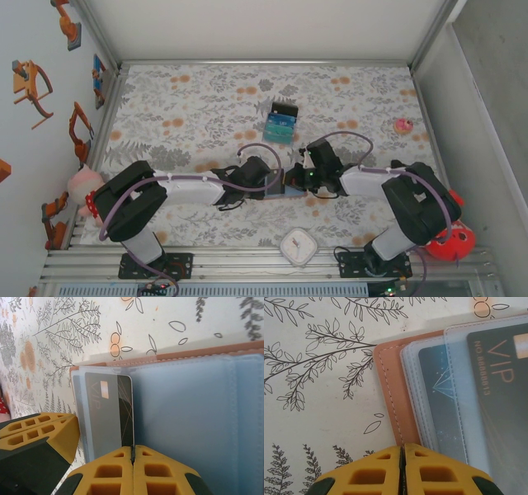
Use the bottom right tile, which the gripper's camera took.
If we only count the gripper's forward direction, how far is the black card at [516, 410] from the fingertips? 1.2 centimetres
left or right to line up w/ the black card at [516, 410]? right
